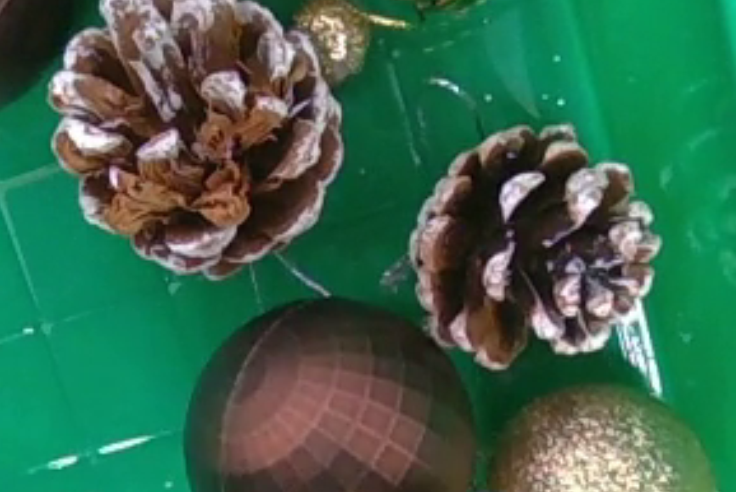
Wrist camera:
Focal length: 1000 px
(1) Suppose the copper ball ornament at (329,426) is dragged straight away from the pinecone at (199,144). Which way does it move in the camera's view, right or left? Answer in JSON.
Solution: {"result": "right"}
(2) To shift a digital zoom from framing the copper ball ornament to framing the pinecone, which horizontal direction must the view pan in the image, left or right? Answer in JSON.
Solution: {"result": "left"}
